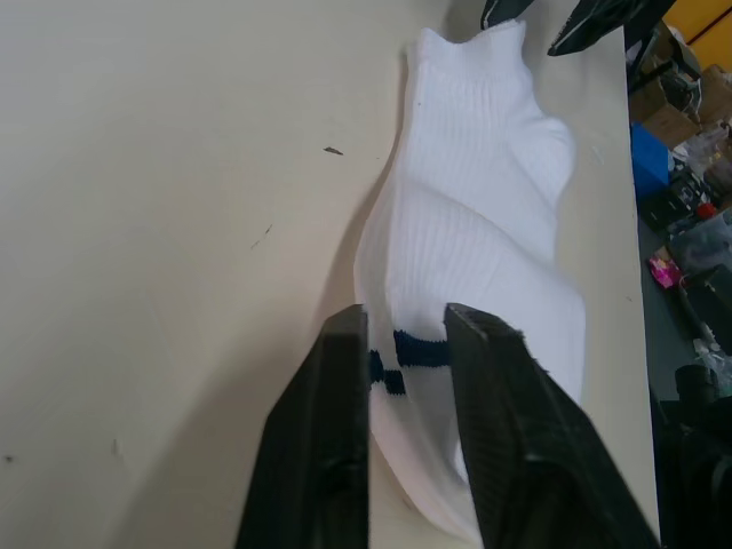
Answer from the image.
The point at 578,361 lies at roughly 14.2 cm from the camera.
Relative to the camera, the point at 52,390 sits at a depth of 8.8 cm.
Of the point at 313,279 and the point at 18,230, the camera is closer to the point at 18,230.
The point at 235,165 is at a depth of 13.6 cm.
In the comparison between the point at 432,62 and the point at 38,384, the closer to the camera is the point at 38,384.
In the real scene, the point at 313,279 and the point at 38,384 are separated by 6.7 cm, point to point.
The distance of the point at 18,230 from the point at 432,62 is about 16.8 cm.
